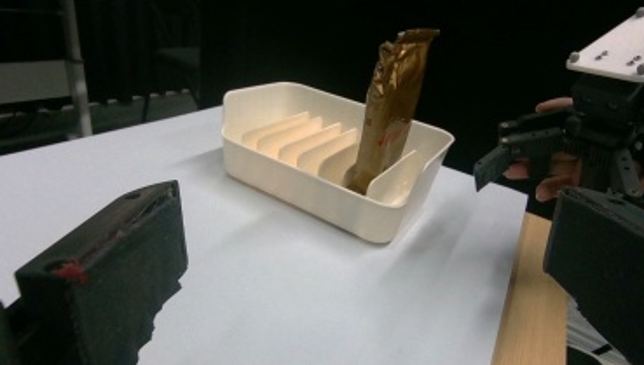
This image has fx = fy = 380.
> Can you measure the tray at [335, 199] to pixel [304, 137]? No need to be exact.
122 millimetres
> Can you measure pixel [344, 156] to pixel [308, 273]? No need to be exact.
138 millimetres
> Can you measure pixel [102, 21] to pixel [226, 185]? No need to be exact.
2215 millimetres
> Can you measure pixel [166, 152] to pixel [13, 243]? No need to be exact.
201 millimetres
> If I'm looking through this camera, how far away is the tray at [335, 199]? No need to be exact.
357 millimetres
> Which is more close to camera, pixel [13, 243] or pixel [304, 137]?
Pixel [13, 243]
